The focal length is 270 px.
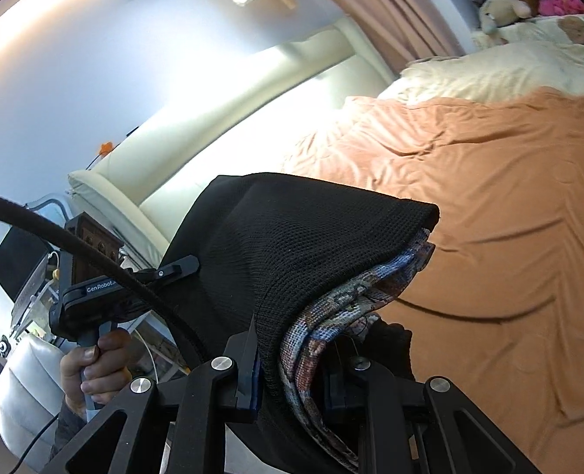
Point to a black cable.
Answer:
(52, 233)

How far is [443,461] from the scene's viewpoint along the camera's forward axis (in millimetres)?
43

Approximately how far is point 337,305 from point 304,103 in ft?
4.001

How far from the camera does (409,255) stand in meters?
0.089

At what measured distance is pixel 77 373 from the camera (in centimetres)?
15.9

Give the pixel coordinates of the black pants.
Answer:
(274, 246)

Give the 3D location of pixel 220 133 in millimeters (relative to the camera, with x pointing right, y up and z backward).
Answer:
(-287, 420, -1056)

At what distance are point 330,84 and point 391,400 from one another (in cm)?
135.7

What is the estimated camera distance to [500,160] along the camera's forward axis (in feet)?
1.226

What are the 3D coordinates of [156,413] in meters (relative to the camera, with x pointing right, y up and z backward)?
(-0.040, -0.051, -0.063)

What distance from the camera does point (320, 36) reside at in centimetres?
111.6

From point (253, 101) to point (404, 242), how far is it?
115.8cm

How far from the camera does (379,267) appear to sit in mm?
87

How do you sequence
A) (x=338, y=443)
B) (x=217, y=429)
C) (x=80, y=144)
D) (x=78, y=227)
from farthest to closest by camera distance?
(x=80, y=144)
(x=78, y=227)
(x=338, y=443)
(x=217, y=429)

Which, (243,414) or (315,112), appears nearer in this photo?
(243,414)

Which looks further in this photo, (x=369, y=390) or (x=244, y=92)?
(x=244, y=92)

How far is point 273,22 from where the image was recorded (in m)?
1.058

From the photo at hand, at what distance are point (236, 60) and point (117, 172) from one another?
0.708 metres

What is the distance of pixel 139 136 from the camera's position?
0.942 meters
